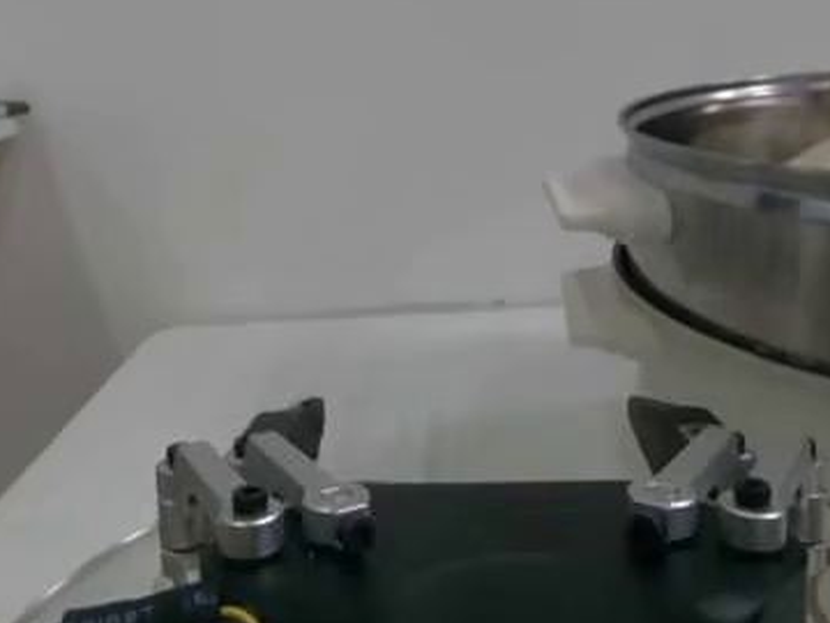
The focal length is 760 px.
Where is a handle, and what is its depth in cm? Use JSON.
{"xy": [607, 204], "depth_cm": 32.2}
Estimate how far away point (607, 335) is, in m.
0.351
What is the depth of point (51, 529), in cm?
45.1
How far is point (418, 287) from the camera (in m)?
0.720
